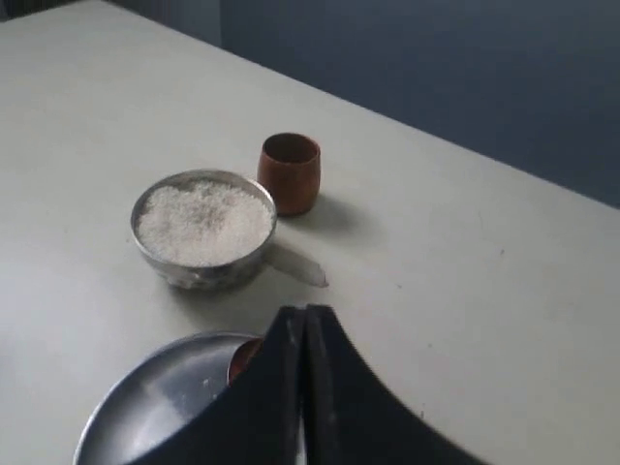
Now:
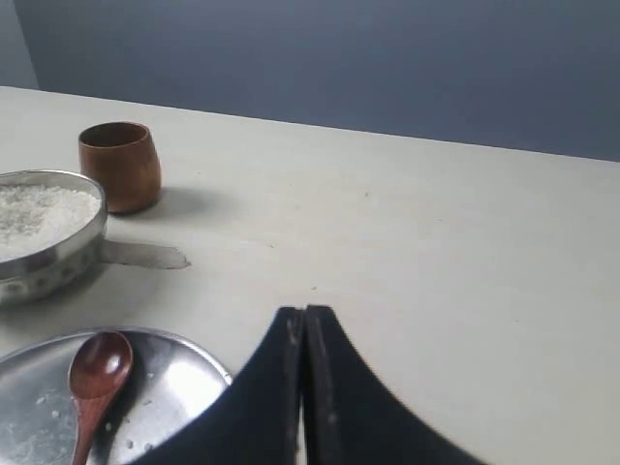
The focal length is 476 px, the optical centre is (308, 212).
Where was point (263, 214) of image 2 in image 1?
[400, 248]
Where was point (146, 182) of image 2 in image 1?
[308, 194]
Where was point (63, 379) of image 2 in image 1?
[224, 368]
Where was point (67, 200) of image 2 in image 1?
[246, 204]
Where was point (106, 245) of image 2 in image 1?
[265, 244]
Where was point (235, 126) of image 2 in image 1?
[392, 135]
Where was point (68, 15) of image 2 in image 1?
out of view
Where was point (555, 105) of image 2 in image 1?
out of view
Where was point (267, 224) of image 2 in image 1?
[401, 260]
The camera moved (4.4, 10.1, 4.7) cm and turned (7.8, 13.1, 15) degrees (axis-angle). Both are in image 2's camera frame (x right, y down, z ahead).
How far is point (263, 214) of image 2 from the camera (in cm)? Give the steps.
Match in image 1: (400, 248)
Lens distortion: small
With the camera's turn undone = (400, 248) rotated by (-7.8, -13.1, -15) degrees = (306, 301)
Parallax in y = 301 - 214 = 87 px
Pixels from centre = 301 - 212 = 89 px
Depth = (focal length × move down - pixels from centre × move ahead) / parallax = (476 × 10.1 - 89 × 4.7) / 87 = (4807.6 - 418.3) / 87 = 4389.3 / 87 = 50.5 cm
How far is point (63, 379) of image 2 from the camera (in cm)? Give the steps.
Match in image 1: (224, 368)
Lens distortion: small
With the camera's turn undone = (224, 368) rotated by (-7.8, -13.1, -15) degrees = (156, 490)
Parallax in y = 490 - 379 = 111 px
Pixels from centre = 490 - 212 = 278 px
Depth = (focal length × move down - pixels from centre × move ahead) / parallax = (476 × 10.1 - 278 × 4.7) / 111 = (4807.6 - 1306.6) / 111 = 3501 / 111 = 31.5 cm
